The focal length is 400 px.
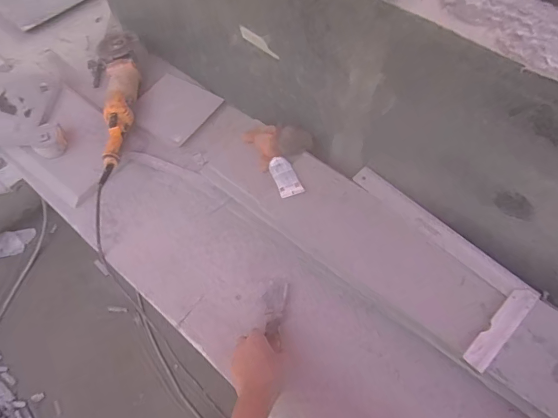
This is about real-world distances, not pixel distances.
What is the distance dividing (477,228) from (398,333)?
0.736 feet

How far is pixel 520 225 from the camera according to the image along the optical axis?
0.608 metres

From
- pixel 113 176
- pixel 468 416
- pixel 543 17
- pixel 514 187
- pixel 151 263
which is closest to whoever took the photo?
pixel 543 17

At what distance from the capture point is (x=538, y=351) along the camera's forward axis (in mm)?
609

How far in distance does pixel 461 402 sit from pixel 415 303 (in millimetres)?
169

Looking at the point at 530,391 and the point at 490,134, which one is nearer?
the point at 490,134

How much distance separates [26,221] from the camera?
1.651m

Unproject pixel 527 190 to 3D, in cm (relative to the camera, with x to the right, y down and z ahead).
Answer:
(34.5, -2.6, 55.3)

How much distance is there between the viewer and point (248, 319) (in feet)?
2.359

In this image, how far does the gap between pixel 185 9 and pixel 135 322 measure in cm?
108.9

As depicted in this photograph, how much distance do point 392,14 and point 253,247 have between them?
1.539 feet

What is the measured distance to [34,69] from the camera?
1.039m

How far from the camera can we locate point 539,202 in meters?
0.554

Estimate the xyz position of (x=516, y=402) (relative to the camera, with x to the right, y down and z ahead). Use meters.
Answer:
(0.364, 0.298, 0.611)

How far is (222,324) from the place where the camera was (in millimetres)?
718

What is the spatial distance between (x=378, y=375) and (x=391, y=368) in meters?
0.026

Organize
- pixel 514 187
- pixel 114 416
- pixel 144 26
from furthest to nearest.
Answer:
pixel 114 416, pixel 144 26, pixel 514 187

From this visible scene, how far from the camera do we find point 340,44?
0.605 meters

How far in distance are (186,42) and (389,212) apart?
0.593m

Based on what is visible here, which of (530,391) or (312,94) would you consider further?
(312,94)

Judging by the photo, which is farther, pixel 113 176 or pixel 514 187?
pixel 113 176

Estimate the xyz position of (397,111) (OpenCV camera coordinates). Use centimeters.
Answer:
(18.4, -15.1, 61.8)

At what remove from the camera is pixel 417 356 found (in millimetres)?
674
